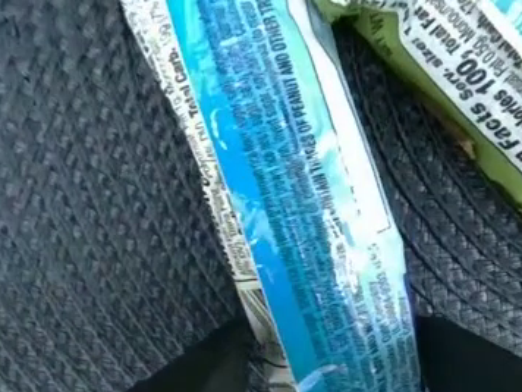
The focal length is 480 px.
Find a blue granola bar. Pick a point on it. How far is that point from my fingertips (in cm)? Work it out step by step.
Where the fingertips would meet: at (346, 341), depth ≈ 10.9 cm
Blue granola bar: at (304, 279), depth ≈ 8.3 cm
Forward = object depth - fingertip depth = 8.3 - 10.9 = -2.6 cm
Right of the fingertips ≈ -1.0 cm
Down from the fingertips ≈ -1.5 cm
Distance = √(forward² + right² + down²) = √((-2.6)² + (-1.0)² + (-1.5)²) = 3.2 cm
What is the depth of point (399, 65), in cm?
8.4
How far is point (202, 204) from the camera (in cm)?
9.9
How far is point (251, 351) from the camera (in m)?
0.104
